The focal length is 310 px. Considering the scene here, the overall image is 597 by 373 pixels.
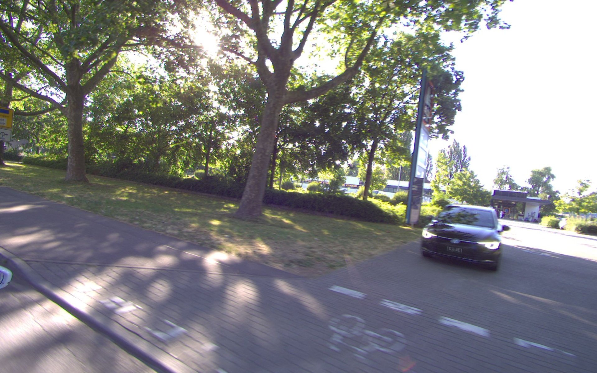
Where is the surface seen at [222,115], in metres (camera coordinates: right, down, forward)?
(-5.64, -5.56, 22.46)

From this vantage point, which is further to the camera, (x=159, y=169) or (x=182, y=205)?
(x=159, y=169)

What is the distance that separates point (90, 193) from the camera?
14.8 metres

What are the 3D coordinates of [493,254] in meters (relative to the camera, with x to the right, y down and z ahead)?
(4.35, 1.29, 6.89)

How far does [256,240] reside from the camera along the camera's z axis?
7.25 meters

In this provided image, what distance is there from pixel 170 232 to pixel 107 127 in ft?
107

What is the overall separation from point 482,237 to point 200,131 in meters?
27.6

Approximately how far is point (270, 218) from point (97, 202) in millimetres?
6072

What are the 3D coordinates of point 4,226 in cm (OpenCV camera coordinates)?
(-583, 60, 606)

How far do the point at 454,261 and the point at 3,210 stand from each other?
38.1 ft

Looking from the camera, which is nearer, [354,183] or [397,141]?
[397,141]

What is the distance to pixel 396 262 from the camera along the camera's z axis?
23.0 feet

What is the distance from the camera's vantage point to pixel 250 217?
11.0 m

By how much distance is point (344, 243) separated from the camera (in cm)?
836

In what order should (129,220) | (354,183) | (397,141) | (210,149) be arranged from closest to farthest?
1. (129,220)
2. (397,141)
3. (210,149)
4. (354,183)

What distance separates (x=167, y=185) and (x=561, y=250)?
24985 mm

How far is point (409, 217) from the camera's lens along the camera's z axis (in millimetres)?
15439

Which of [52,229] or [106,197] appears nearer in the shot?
[52,229]

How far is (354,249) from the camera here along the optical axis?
308 inches

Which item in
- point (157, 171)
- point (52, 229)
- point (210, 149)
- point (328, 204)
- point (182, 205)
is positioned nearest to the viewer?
point (52, 229)

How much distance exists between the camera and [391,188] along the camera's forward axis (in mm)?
69424

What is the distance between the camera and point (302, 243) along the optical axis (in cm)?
762

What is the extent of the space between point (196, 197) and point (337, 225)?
11.7 meters
